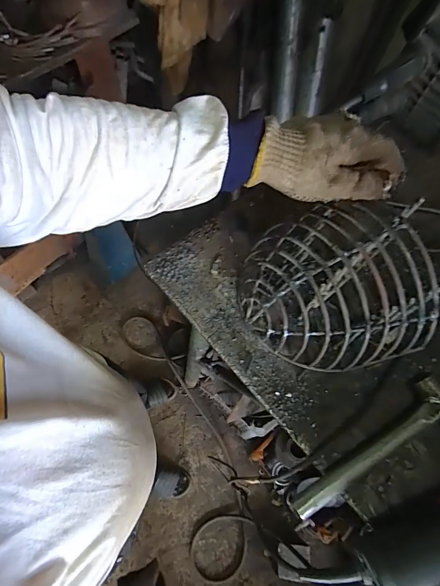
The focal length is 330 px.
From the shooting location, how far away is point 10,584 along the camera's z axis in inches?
7.00

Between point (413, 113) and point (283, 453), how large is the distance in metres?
0.949

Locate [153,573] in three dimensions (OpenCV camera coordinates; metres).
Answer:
(-0.112, 0.471, 0.481)

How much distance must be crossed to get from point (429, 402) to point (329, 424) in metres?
0.120

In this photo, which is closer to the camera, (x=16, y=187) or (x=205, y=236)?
(x=16, y=187)

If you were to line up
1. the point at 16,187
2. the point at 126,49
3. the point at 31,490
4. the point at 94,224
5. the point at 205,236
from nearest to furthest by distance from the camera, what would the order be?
the point at 31,490
the point at 16,187
the point at 94,224
the point at 205,236
the point at 126,49

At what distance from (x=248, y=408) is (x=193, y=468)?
346 mm

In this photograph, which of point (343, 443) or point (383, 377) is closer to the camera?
point (343, 443)

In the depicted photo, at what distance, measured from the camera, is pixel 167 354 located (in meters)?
1.267

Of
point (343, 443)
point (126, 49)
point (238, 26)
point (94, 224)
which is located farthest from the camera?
point (126, 49)

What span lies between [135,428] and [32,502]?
4.81 inches

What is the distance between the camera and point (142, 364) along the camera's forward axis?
1425 mm

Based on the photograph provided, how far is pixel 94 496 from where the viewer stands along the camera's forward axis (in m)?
0.242

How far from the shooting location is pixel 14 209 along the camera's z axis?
0.829 feet

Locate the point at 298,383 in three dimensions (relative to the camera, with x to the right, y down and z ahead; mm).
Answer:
(97, 121, 427)

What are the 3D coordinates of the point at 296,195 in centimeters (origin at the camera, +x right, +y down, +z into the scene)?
(7.3, -9.5, 36.2)

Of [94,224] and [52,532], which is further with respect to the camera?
[94,224]

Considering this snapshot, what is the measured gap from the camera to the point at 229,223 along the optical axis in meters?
0.521

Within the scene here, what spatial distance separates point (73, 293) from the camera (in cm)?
138.8

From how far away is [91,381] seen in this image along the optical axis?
28.9 centimetres

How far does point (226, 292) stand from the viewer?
47.1cm

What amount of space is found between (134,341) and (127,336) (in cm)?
4.2

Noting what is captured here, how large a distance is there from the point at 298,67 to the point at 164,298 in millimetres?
874
